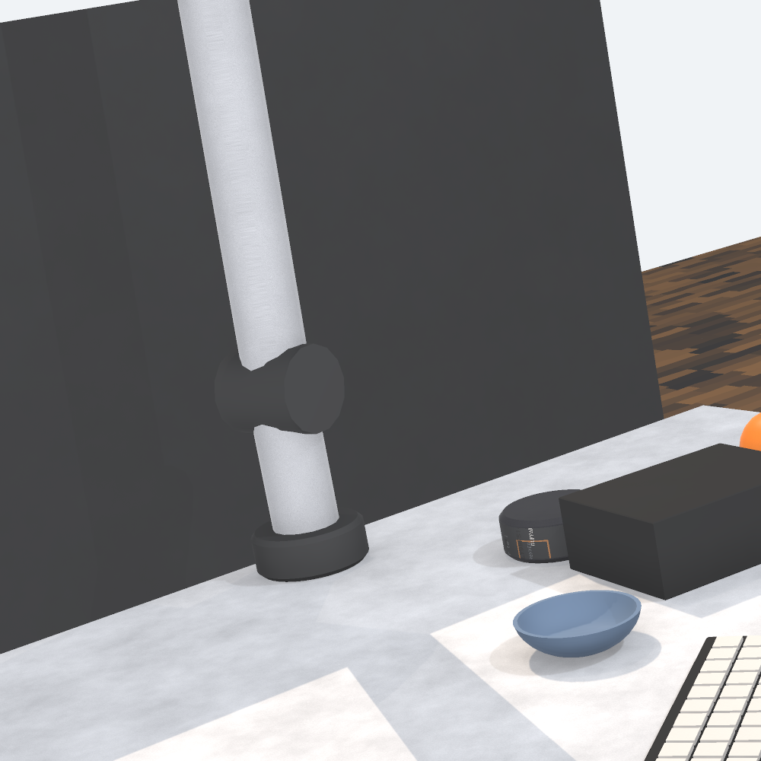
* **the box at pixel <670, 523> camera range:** 1.21 m
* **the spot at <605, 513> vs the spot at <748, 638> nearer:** the spot at <748, 638>
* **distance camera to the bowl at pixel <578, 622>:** 1.18 m
